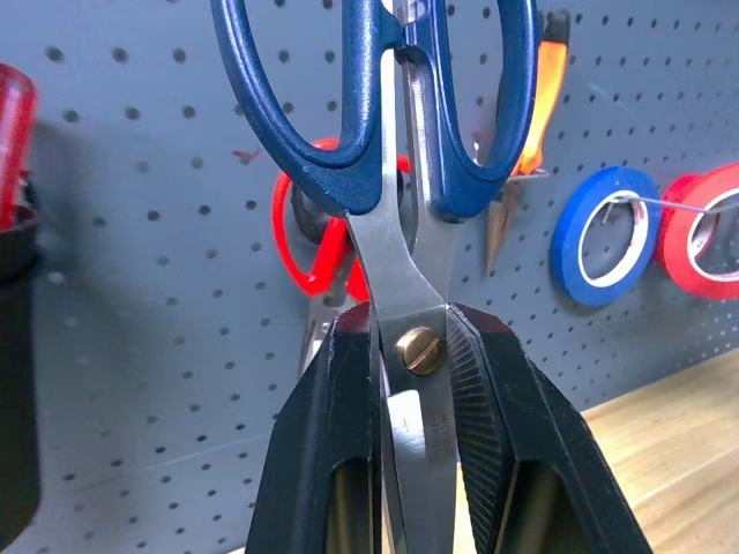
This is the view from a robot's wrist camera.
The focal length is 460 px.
Give me the direct distance from the spot at (x=173, y=119) to the brass screw at (x=420, y=351). [millimeters] No need to be exact. Just the number.
178
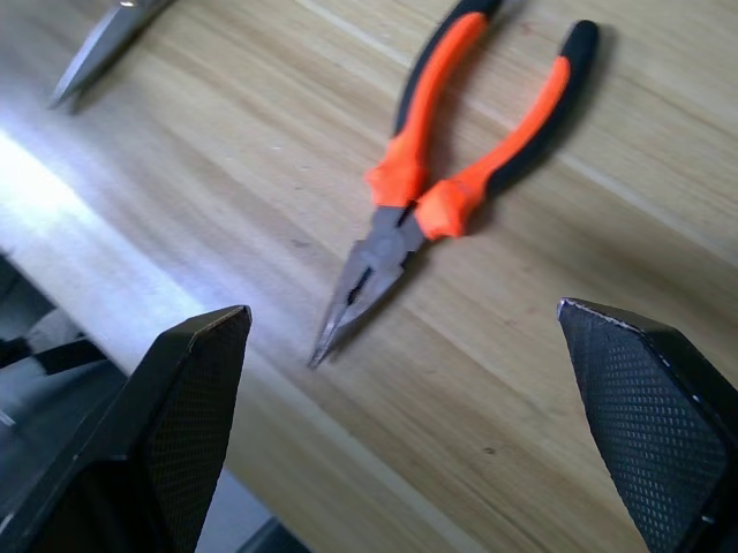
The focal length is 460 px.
Give me the direct distance from the spot at (x=16, y=146) to the pliers at (x=462, y=176). [millimeters] No need to be exact. Just the number.
241
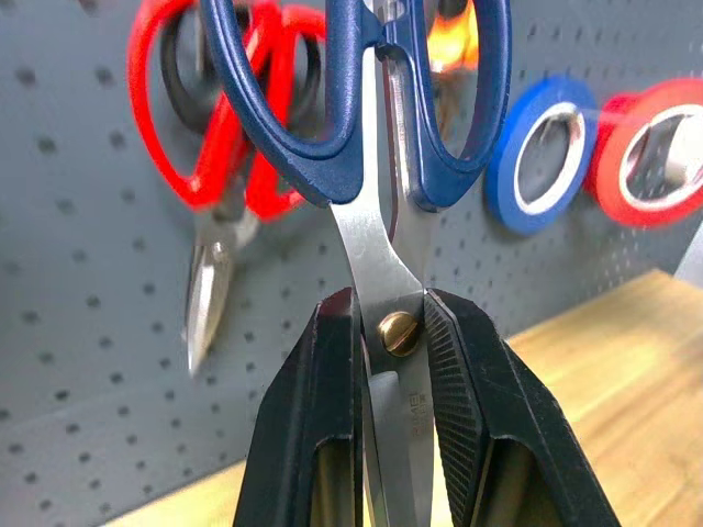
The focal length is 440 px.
Give me the direct distance from the blue scissors at (x=363, y=110) to the spot at (x=242, y=377). [millimeters] No need to be exact. Just the number.
212
